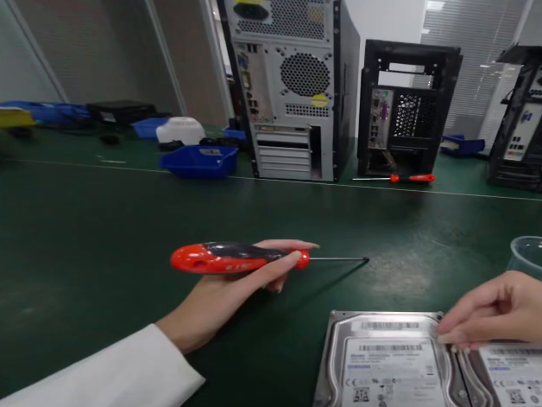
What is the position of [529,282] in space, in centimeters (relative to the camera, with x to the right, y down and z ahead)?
(17.7, 7.8, 14.0)

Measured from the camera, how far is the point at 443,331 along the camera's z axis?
16.5cm

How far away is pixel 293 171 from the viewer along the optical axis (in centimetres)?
63.8

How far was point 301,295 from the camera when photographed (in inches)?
11.27

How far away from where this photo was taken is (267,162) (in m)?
0.647

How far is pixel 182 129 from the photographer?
3.203 feet

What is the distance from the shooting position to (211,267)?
0.739ft

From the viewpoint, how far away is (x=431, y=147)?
551 millimetres

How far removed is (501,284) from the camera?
15.4cm

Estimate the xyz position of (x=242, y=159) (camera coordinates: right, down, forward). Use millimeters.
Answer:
(-62, -146, 764)

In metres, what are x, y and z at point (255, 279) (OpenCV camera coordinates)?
(-0.011, 0.080, 0.237)

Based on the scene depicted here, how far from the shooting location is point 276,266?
240mm

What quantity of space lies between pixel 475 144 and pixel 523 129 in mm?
404
